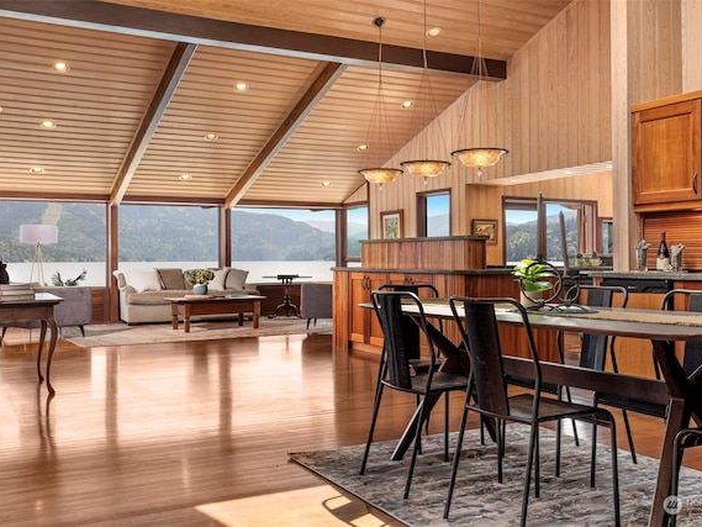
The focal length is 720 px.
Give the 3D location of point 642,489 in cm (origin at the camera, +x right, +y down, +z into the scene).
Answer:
(124, 96, 305)

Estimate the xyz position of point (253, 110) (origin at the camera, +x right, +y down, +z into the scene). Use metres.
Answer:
(-1.38, -2.16, 10.16)

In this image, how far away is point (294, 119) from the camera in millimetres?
10120

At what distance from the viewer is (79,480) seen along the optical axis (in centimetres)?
329

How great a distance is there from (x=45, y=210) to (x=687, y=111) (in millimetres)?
10507

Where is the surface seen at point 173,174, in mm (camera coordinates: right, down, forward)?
(-2906, -1453, 11788)

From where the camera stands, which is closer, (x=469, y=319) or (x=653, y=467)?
(x=469, y=319)

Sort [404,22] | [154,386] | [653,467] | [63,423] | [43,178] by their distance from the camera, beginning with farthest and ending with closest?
[43,178] > [404,22] > [154,386] > [63,423] > [653,467]

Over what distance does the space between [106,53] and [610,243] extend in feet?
27.7

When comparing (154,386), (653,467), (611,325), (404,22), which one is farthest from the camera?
(404,22)

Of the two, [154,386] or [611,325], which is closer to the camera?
[611,325]

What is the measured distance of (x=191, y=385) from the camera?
5.81 m

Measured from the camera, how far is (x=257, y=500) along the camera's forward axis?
2999 mm

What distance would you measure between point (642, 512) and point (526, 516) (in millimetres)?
540

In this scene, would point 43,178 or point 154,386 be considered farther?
point 43,178

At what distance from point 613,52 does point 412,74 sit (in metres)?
4.46

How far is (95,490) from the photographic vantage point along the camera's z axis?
3.15 metres

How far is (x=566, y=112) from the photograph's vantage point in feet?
29.3

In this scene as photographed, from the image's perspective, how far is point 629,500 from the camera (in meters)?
2.91

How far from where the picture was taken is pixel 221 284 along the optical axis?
1225cm

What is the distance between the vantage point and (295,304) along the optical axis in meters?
13.4

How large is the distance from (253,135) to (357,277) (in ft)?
12.5

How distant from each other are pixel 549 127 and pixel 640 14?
356 cm
